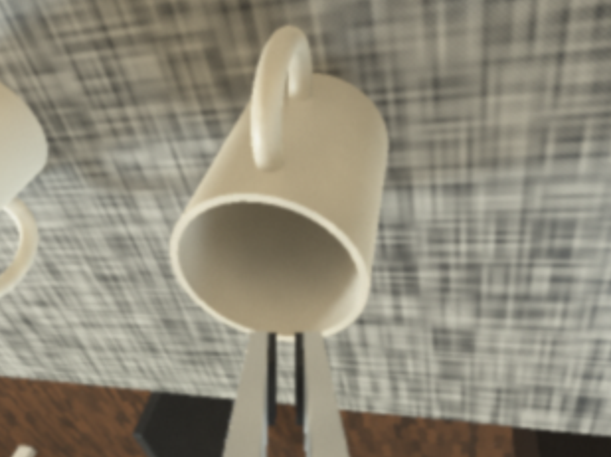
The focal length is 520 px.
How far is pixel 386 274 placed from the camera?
1.014 feet

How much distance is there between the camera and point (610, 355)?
31.7 centimetres

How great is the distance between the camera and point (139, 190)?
0.998ft

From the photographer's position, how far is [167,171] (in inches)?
11.41

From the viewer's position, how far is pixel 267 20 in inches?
8.78

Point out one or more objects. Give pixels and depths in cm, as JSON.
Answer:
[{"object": "mug", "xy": [313, 177], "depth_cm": 17.8}]

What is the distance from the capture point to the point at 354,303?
7.63 inches

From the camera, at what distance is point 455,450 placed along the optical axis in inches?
79.63

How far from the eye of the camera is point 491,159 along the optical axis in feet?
0.811

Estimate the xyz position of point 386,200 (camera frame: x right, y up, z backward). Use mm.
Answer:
(42, 15, -274)

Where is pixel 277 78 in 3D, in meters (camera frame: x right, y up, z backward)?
(-0.009, 0.048, -0.163)
